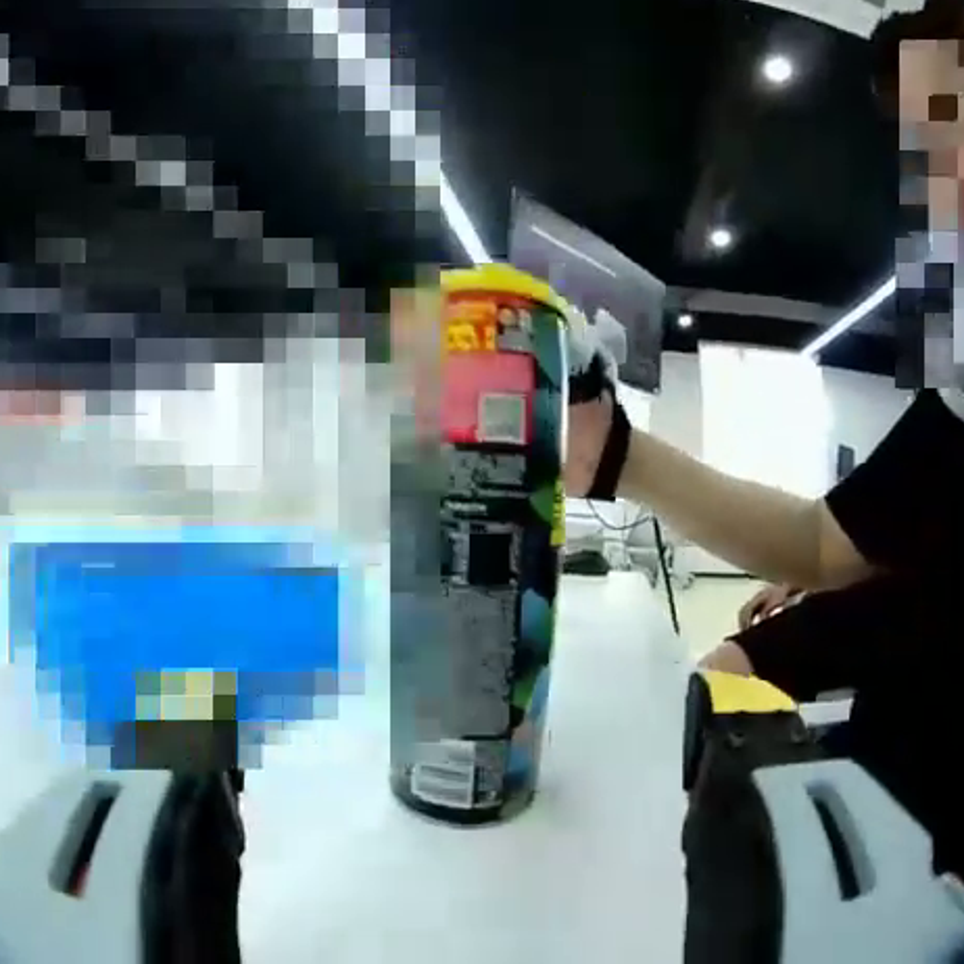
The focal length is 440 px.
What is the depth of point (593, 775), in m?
0.173
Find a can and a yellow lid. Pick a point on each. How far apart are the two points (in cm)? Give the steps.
Can: at (474, 610), depth ≈ 14.4 cm
Yellow lid: at (487, 276), depth ≈ 14.7 cm
Difference in the image plane ≈ 11.7 cm
Depth difference = 14.7 - 14.4 = 0.3 cm
Straight-line distance = √(difference in the image plane² + depth difference²) = √(11.7² + 0.3²) = 11.7 cm
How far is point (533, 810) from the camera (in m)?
0.148
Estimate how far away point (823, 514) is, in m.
0.341
